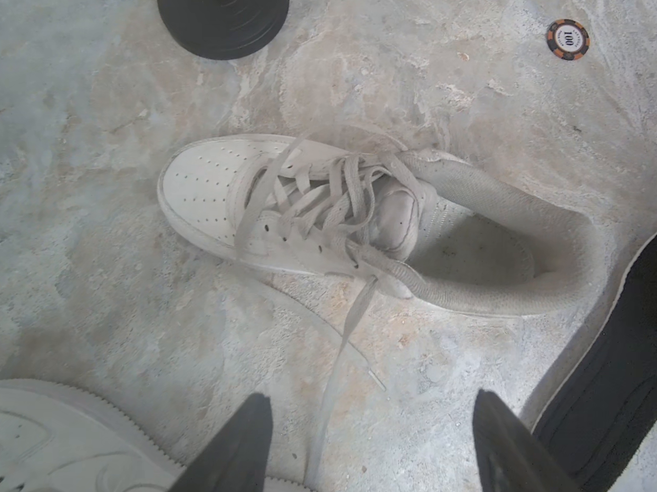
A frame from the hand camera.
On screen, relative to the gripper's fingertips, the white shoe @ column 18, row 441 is lower.
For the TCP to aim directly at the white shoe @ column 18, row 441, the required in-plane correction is 20.8 centimetres left and 12.0 centimetres down.
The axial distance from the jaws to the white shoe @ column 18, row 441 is 6.3 centimetres.
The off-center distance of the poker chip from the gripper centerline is 18.1 centimetres right.
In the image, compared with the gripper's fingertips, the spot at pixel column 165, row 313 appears higher.
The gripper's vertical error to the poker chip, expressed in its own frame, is 7.1 centimetres up.
